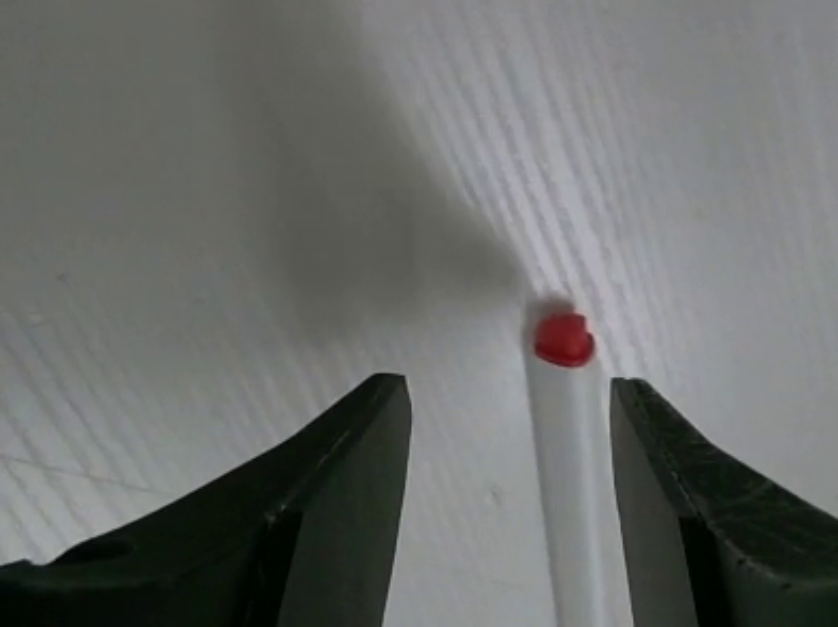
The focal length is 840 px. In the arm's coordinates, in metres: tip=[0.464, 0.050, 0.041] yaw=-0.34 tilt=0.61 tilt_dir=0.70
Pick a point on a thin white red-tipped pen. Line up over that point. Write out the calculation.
Thin white red-tipped pen: at (563, 374)
Where the gripper would land: (473, 345)
Error right in the picture ≈ 0.019 m
Error up in the picture ≈ -0.010 m
Picture right, in the arm's axes = (cos(yaw), sin(yaw)) = (cos(-0.34), sin(-0.34)) = (0.943, -0.333)
Picture up, in the arm's axes = (-sin(yaw), cos(yaw)) = (0.333, 0.943)
Move = error right × picture right + error up × picture up = 0.019 × (0.943, -0.333) + (-0.010) × (0.333, 0.943) = (0.015, -0.016) m
Goal = tip + move = (0.464, 0.050) + (0.015, -0.016) = (0.479, 0.034) m
Length of the move = √(0.015² + (-0.016)²) = 0.022 m
Lined up to begin with (within 0.02 m)? 0.022 ≥ 0.02, so no
